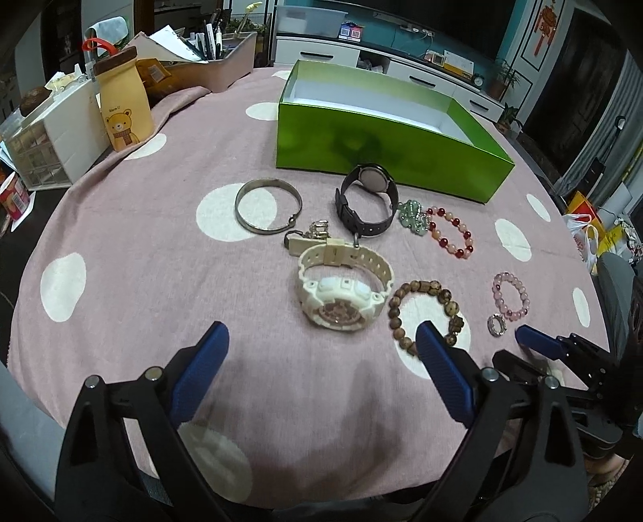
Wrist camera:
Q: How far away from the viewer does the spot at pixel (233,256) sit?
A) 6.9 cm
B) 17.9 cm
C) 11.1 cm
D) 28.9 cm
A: B
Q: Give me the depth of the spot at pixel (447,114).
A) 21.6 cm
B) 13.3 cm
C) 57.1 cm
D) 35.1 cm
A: D
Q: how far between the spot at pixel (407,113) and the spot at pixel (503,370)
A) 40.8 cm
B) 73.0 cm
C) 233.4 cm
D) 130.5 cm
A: A
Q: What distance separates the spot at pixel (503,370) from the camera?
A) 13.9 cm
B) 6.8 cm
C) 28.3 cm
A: A
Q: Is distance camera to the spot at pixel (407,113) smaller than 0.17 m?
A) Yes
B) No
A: B
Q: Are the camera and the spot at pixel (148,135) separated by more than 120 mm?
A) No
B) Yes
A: B
